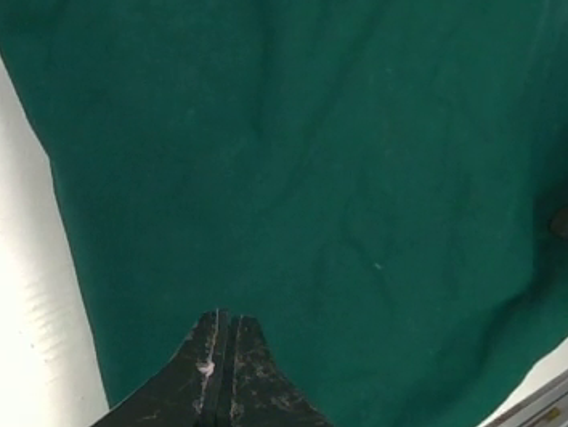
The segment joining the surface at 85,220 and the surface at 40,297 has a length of 0.06 metres.
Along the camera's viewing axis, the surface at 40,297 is 0.26 metres out.
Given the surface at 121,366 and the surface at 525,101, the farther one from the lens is the surface at 525,101.
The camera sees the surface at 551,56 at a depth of 0.31 metres.
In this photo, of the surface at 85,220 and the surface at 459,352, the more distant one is the surface at 459,352.
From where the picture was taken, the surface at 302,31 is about 0.24 metres away.
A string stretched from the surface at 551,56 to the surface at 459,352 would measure 0.15 metres.
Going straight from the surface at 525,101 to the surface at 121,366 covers 0.21 metres.
